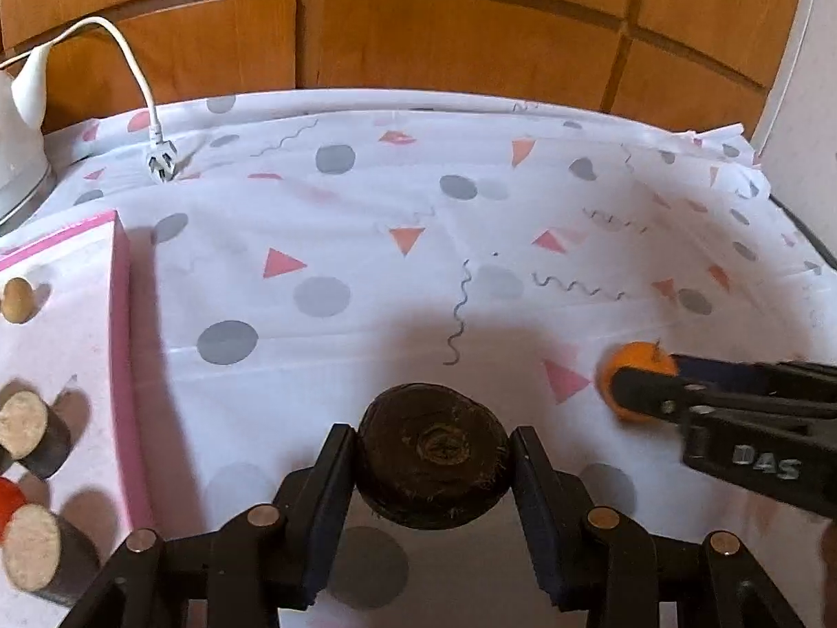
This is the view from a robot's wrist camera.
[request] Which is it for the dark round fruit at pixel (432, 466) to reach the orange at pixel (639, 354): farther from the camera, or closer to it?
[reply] farther
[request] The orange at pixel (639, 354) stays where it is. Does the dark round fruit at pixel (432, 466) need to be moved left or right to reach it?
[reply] right
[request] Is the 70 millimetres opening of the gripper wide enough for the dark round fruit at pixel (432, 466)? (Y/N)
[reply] Y
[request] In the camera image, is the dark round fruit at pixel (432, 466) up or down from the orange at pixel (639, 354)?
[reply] down
